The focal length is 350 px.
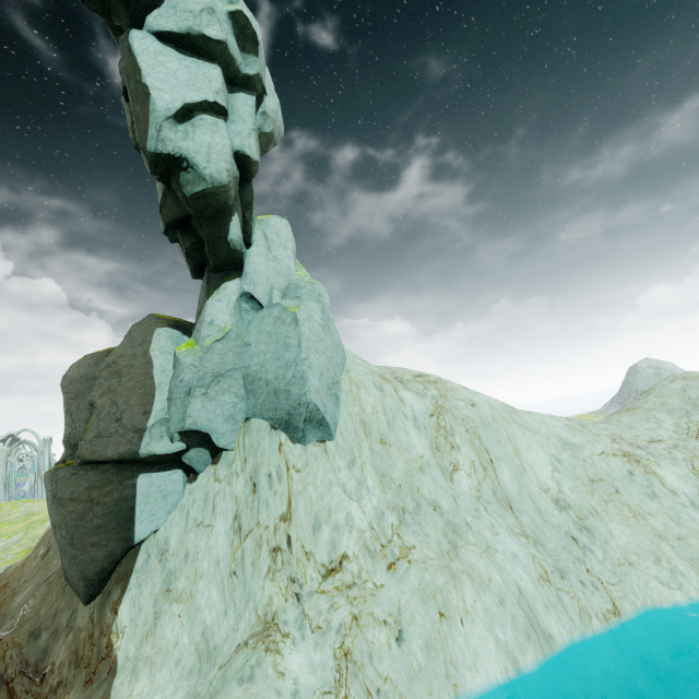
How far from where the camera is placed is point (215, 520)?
13.9 meters

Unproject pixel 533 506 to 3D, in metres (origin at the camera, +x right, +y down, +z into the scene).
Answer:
(7.75, 6.60, 14.73)

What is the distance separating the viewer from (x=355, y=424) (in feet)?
51.0

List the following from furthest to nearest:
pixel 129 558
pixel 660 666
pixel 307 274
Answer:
pixel 307 274 → pixel 129 558 → pixel 660 666

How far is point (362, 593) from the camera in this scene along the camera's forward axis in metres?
11.7

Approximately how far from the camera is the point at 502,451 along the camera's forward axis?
16.0 metres

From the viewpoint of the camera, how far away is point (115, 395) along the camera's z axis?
14.9 meters

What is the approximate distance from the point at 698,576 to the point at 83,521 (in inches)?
911

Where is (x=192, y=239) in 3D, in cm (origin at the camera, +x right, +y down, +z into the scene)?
(-679, -476, 1514)

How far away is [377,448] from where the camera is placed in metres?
15.1

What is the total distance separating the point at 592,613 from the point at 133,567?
1685cm

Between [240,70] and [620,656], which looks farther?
[240,70]

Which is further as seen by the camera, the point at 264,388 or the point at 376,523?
the point at 264,388

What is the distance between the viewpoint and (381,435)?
15.4m

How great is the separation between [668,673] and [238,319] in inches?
762

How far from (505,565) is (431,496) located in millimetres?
3242

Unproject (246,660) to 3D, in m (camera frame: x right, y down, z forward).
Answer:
(-3.14, 9.46, 10.64)

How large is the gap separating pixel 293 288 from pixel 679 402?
22277 mm

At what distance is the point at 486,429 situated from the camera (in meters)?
16.5

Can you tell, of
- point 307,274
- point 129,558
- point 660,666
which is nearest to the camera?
point 660,666

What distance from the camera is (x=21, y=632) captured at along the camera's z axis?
12875 millimetres

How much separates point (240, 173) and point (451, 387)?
14148 mm
